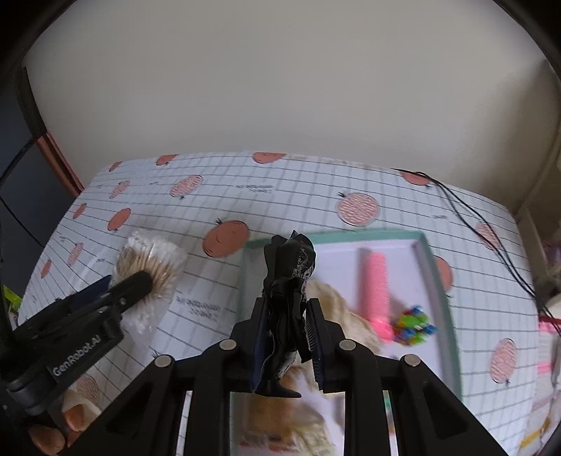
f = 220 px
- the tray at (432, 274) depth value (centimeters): 21
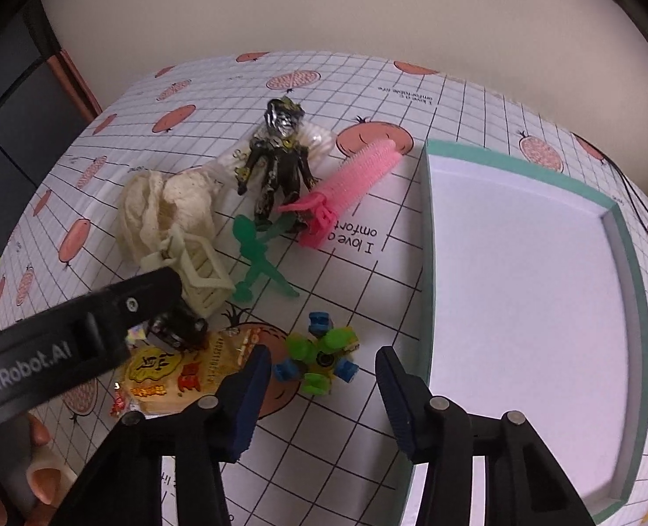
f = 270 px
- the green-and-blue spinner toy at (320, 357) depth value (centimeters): 11
